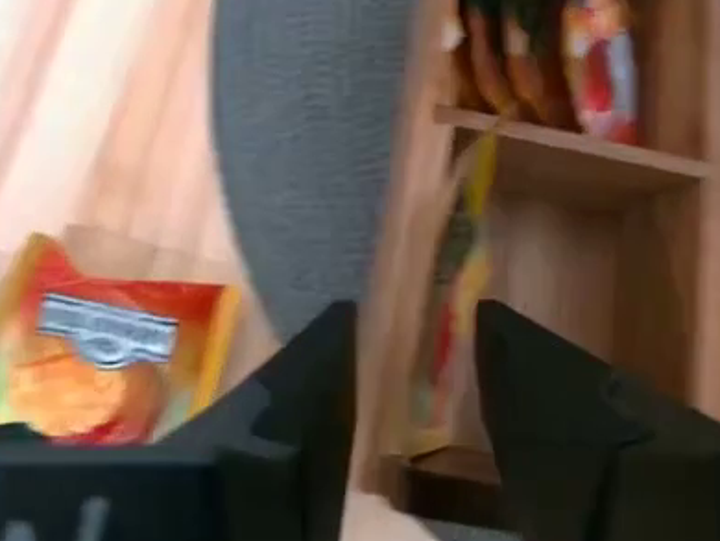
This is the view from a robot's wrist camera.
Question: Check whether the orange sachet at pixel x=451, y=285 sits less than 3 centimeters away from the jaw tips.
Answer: Yes.

